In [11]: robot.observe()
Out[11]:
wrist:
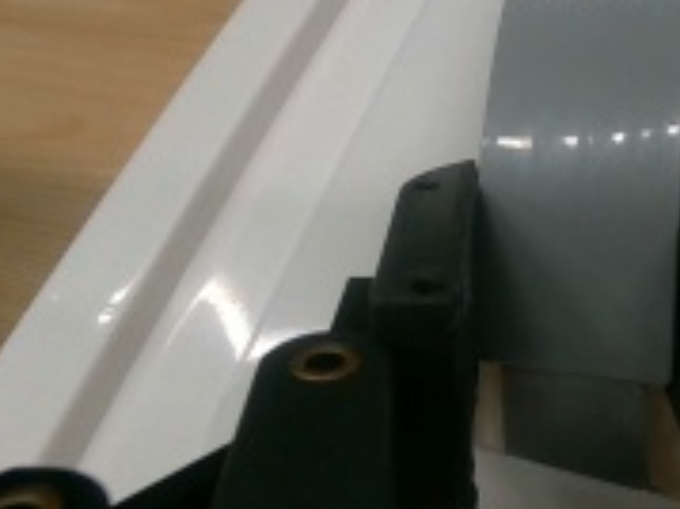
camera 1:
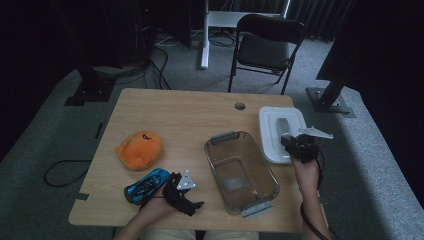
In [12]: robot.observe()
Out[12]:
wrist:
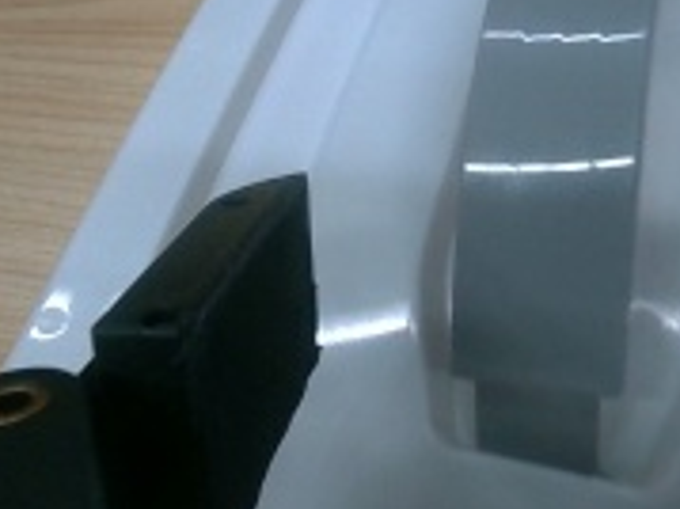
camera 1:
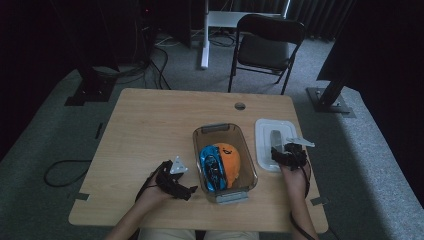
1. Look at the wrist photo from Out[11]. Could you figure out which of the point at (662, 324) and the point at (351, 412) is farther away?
the point at (662, 324)
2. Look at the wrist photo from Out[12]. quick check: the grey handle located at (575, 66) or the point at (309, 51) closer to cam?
the grey handle located at (575, 66)
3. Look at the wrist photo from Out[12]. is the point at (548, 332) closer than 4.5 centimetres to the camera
no
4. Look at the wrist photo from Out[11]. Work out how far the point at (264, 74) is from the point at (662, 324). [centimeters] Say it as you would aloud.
nine centimetres
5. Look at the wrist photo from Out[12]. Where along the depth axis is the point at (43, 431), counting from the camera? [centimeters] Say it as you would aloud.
seven centimetres
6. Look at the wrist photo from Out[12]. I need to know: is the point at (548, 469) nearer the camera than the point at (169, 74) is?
yes
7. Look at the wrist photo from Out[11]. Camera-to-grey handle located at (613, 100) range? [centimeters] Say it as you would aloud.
nine centimetres
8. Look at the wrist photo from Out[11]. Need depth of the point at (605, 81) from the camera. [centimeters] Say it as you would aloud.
nine centimetres
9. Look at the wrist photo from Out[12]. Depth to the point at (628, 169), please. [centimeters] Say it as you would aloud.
eleven centimetres
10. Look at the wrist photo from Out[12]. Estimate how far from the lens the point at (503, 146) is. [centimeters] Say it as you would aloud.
eleven centimetres
